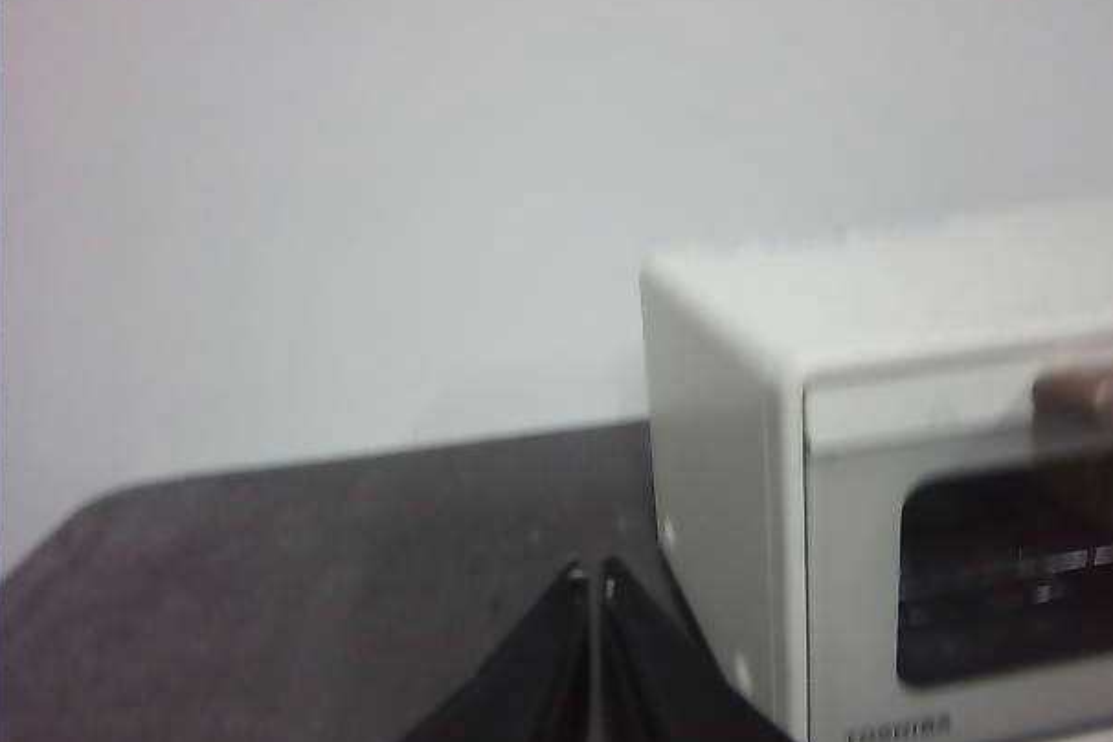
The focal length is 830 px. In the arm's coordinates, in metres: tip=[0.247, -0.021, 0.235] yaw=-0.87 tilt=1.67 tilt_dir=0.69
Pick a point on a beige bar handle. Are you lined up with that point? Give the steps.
Beige bar handle: at (1110, 393)
Spot straight below the gripper: below the image
Offset right in the image ≈ 0.146 m
Offset up in the image ≈ 0.110 m
Image right, in the arm's axes = (cos(yaw), sin(yaw)) = (cos(-0.87), sin(-0.87)) = (0.645, -0.764)
Image up, in the arm's axes = (-sin(yaw), cos(yaw)) = (0.764, 0.645)
Move = offset right · image right + offset up · image up = 0.146 · (0.645, -0.764) + 0.110 · (0.764, 0.645) = (0.178, -0.041) m
New position = tip + move = (0.247, -0.021) + (0.178, -0.041) = (0.425, -0.062) m
Length of the move = √(0.178² + (-0.041)²) = 0.183 m
Lined up (within 0.02 m)? 0.183 ≥ 0.02, so no
